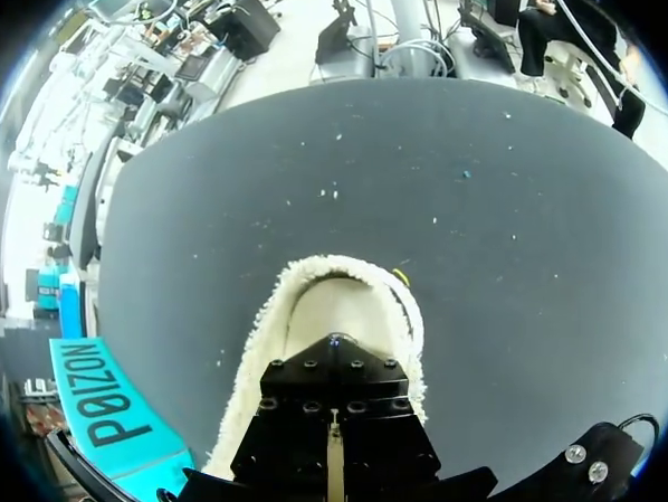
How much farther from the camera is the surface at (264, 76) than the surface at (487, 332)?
Roughly 117.9 centimeters farther from the camera.
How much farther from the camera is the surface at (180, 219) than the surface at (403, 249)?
Roughly 7.8 centimeters farther from the camera.
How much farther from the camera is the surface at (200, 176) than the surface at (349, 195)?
Roughly 5.9 centimeters farther from the camera.
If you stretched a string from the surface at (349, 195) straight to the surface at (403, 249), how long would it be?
Approximately 4.8 centimeters.
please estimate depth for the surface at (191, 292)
Its depth is about 18.4 centimeters.
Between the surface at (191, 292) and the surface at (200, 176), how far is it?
roughly 11.4 centimeters
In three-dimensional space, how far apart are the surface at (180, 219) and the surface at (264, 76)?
Somewhere around 164.9 centimeters.
